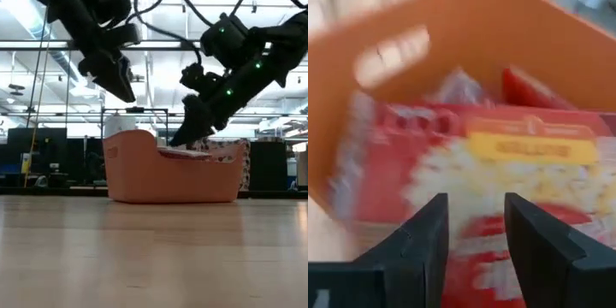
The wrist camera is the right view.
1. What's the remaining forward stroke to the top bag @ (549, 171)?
1.0 inches along the approach axis.
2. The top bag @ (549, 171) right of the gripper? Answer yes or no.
yes
